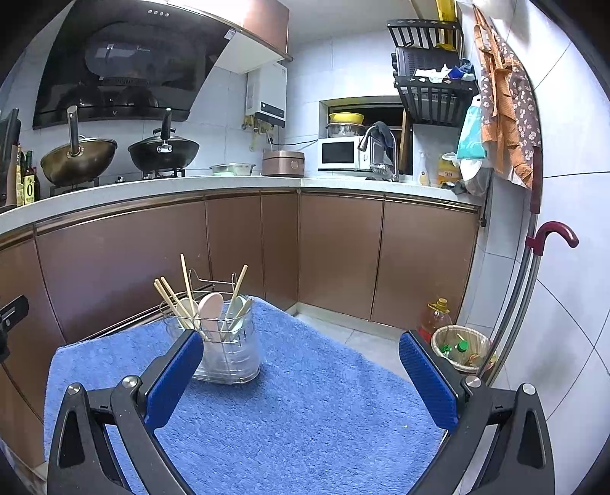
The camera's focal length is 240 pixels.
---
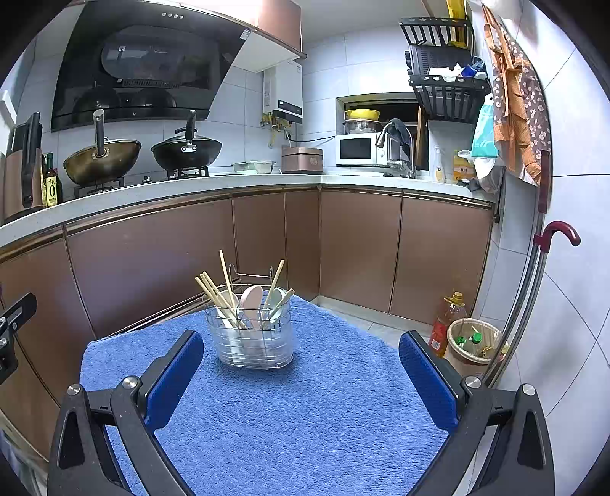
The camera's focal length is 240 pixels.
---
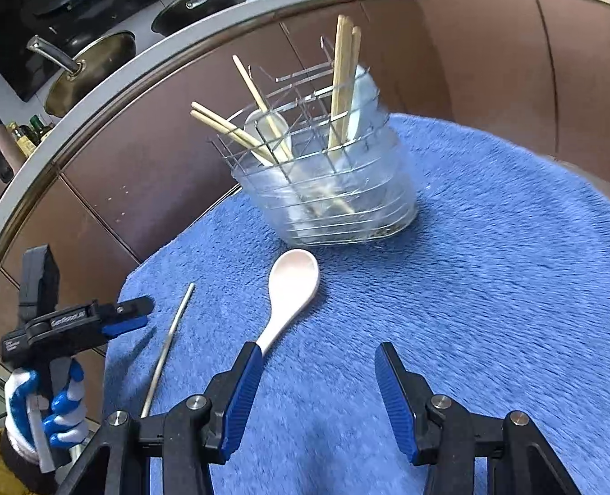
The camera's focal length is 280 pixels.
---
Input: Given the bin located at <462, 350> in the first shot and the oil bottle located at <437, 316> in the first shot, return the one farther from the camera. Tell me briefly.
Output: I'd go with the oil bottle.
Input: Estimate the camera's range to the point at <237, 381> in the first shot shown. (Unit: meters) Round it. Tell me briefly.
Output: I'd say 0.32 meters.
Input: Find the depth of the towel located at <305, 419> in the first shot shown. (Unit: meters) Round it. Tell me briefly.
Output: I'd estimate 0.27 meters.
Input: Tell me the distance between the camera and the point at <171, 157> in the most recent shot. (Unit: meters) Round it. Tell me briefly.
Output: Close to 0.49 meters.
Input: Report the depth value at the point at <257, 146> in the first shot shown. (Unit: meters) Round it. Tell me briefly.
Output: That's 1.55 meters.
